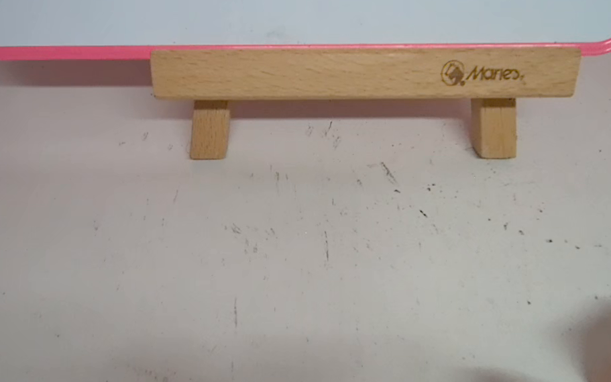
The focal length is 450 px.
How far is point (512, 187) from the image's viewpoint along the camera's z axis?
236 mm

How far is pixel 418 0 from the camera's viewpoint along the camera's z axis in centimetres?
21.3

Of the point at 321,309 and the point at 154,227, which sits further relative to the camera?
the point at 154,227

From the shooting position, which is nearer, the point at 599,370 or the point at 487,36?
the point at 599,370

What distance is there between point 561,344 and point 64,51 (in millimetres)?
259

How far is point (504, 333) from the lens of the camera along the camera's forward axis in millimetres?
185

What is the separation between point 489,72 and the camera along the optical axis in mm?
207

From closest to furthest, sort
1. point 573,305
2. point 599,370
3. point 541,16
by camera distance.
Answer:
point 599,370 < point 573,305 < point 541,16

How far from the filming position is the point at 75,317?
186 millimetres

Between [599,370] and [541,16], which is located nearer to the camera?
[599,370]

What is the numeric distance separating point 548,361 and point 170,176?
19.1 centimetres

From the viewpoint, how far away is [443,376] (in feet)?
0.57

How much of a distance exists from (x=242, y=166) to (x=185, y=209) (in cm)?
3.9

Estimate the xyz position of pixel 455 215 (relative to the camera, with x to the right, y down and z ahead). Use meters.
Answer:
(0.073, 0.012, 0.224)

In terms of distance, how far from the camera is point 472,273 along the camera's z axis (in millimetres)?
203

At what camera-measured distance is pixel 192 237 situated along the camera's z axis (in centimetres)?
21.2

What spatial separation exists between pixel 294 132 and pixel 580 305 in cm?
15.9

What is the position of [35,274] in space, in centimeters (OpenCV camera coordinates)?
(-12.3, 3.6, 19.8)

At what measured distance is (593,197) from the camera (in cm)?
23.3

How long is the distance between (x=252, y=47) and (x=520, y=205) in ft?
0.49

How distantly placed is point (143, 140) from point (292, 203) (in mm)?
97

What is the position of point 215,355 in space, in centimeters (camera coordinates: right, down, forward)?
(-3.6, 6.2, 17.6)

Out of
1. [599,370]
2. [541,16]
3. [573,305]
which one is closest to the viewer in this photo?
[599,370]
